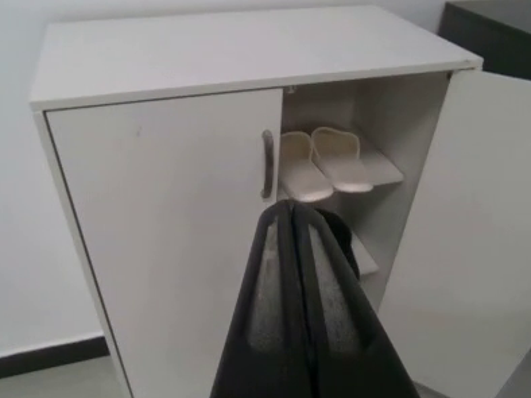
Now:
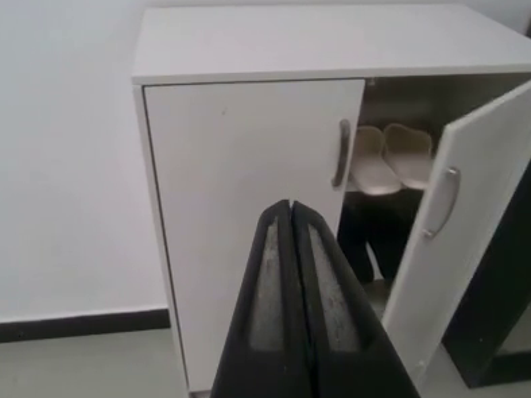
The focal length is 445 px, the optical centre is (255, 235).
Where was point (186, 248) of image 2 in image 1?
[116, 276]
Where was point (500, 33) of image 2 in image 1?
[412, 33]
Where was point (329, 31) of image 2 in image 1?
[244, 40]
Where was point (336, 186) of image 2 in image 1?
[265, 197]
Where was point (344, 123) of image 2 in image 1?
[266, 134]
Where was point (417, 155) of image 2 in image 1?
[346, 158]
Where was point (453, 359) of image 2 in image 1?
hidden
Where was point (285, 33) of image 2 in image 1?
[198, 44]
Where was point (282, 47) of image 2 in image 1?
[195, 60]
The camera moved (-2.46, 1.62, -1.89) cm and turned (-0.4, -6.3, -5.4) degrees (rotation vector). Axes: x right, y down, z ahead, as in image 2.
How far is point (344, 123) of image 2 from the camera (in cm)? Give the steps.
In image 1: (266, 134)
Lens distortion: small
Corrected for the turn = (266, 134) rotated by (0.4, 6.3, 5.4) degrees = (325, 134)
Parallax in x = 325 - 344 = -19 px
Pixels from centre = 325 - 255 = 70 px
Depth = (focal length * move right - pixels from centre * move ahead) / parallax = (445 * (-2.46) - 70 * (-1.89)) / (-19) = (-1094.7 - (-132.3)) / (-19) = -962.4 / (-19) = 50.7 cm
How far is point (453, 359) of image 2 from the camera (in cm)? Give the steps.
In image 1: hidden, so can't triangulate
Estimated depth ≈ 103.9 cm
